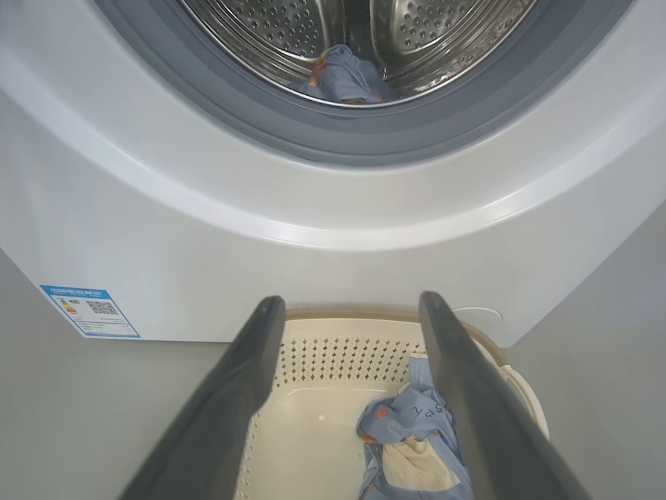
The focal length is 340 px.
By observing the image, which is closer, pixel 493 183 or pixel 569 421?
pixel 493 183

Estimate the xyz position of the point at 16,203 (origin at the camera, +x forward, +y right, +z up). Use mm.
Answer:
(273, -244, 36)

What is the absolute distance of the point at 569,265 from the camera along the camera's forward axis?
1.131ft

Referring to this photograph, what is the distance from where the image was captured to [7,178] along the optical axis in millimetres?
254

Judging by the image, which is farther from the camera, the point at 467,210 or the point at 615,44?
the point at 467,210

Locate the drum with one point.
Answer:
(250, 28)

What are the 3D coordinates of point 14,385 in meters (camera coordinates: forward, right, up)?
(0.418, -0.376, -0.160)

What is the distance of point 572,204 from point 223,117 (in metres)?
0.290

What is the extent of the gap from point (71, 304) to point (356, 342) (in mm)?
317

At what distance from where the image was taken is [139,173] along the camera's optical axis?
0.263 metres

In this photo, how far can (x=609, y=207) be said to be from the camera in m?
0.281

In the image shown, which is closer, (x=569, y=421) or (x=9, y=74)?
(x=9, y=74)

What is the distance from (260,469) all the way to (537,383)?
1.248ft

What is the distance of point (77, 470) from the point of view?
369 millimetres

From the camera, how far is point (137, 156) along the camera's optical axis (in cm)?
25.8

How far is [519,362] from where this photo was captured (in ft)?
1.584

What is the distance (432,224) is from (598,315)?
1.501 feet

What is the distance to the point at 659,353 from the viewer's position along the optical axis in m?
0.509
